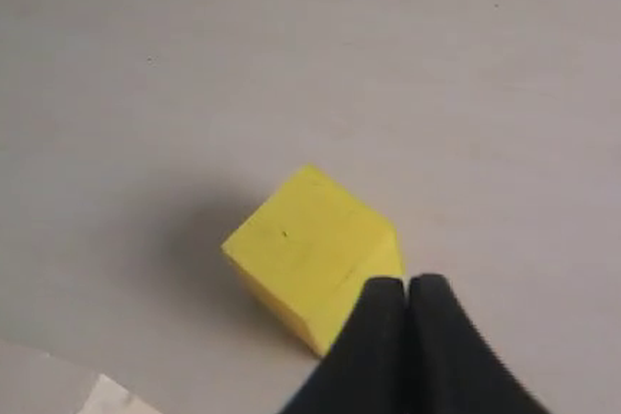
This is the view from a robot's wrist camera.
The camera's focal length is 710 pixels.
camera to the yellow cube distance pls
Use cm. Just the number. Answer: 33
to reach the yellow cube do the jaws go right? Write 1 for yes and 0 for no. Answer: 0
